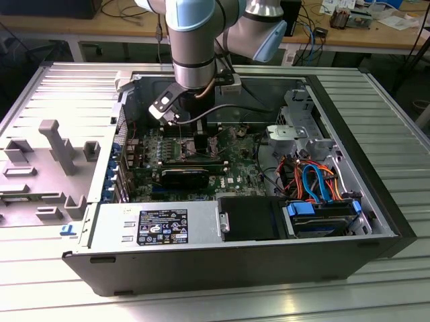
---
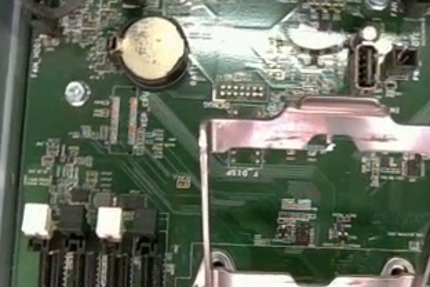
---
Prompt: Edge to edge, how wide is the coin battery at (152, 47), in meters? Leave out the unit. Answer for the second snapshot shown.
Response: 0.022

